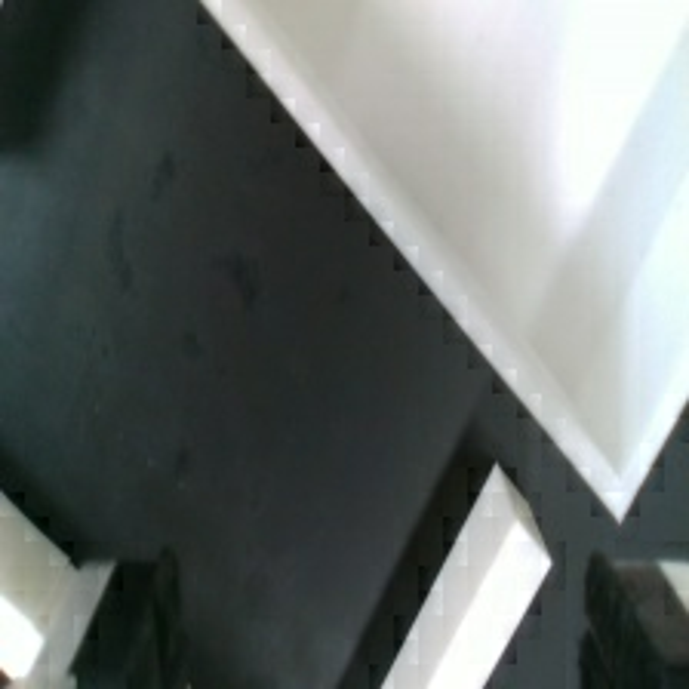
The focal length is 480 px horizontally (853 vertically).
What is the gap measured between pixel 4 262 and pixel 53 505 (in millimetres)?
69

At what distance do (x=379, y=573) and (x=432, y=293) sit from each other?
0.085 metres

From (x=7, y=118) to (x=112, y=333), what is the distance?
6.6 centimetres

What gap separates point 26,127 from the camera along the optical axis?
0.209m

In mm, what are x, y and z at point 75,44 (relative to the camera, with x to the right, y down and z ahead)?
(-114, -69, 203)

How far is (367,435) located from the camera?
0.233 meters

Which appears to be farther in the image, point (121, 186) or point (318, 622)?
point (318, 622)

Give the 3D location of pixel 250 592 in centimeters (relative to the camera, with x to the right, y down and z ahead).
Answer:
(-5.0, 7.2, 24.7)

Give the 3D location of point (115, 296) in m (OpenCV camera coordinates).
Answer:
(-0.106, -0.011, 0.221)

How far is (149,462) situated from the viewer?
0.772ft

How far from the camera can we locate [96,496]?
0.782 ft

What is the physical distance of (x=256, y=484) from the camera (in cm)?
23.7

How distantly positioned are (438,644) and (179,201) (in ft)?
0.533

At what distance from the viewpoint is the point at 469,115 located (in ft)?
0.675

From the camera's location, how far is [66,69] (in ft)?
0.671

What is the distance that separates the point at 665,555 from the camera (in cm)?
24.3

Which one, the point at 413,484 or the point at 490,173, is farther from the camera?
the point at 413,484

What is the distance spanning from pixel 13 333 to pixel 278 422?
4.86 inches

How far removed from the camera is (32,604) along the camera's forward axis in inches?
8.67

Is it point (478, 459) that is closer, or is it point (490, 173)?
point (490, 173)

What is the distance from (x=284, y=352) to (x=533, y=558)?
0.396 feet
